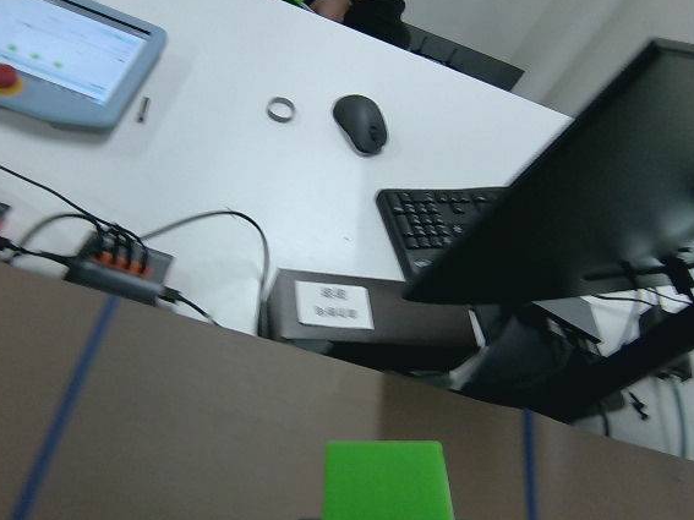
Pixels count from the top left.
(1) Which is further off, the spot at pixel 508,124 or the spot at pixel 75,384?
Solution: spot at pixel 508,124
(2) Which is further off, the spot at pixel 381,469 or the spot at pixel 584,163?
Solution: spot at pixel 584,163
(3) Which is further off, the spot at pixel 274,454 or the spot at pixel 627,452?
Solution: spot at pixel 627,452
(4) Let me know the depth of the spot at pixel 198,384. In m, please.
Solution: 0.473
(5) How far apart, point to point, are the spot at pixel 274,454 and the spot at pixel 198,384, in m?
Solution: 0.085
